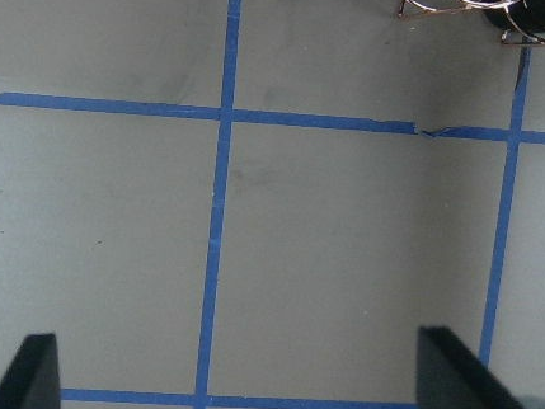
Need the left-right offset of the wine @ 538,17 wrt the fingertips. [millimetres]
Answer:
right 221
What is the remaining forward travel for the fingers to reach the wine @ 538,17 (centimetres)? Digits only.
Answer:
24.3
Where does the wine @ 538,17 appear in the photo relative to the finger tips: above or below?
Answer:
above
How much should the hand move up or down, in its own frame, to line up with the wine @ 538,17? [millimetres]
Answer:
up 110
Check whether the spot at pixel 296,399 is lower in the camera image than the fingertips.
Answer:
yes
